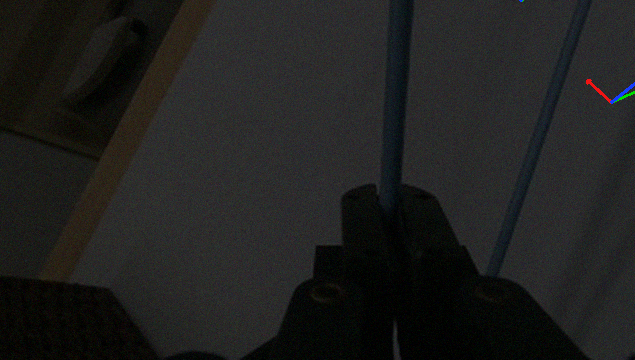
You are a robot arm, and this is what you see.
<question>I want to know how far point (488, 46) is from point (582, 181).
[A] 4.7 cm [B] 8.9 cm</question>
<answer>B</answer>
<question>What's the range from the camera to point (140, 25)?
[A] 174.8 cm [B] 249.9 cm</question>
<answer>A</answer>
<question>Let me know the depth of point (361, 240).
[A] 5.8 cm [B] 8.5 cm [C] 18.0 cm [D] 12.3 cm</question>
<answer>B</answer>
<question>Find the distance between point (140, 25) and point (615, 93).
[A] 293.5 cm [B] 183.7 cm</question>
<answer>B</answer>
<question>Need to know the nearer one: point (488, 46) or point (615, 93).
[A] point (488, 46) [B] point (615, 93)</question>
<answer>B</answer>
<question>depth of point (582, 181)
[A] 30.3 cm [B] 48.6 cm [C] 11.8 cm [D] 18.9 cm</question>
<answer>D</answer>
